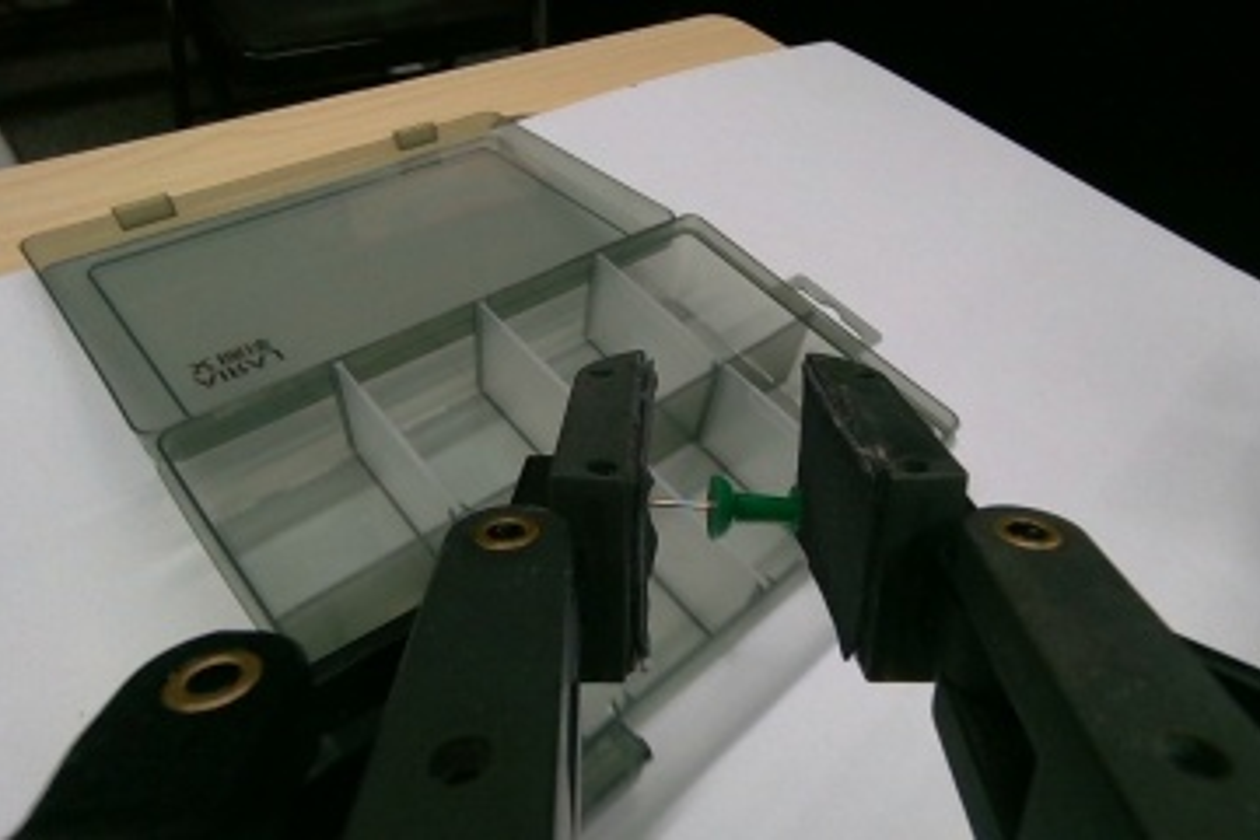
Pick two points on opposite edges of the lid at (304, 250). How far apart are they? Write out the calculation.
Actual size ≈ 19.8 cm
Edges: (82, 339), (557, 149)
Size in the image = √((557 - 82)² + (339 - 149)²) = 512 px
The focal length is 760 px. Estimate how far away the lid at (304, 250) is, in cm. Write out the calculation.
Distance from the camera = focal length · actual size / size in the image = 760 · 19.8 / 512 = 29.4 cm
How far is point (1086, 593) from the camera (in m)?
0.064
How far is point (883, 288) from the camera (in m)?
0.355
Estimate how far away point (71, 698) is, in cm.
18.7
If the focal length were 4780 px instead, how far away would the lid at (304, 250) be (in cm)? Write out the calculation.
Distance from the camera = focal length · actual size / size in the image = 4780 · 19.8 / 512 = 184.9 cm
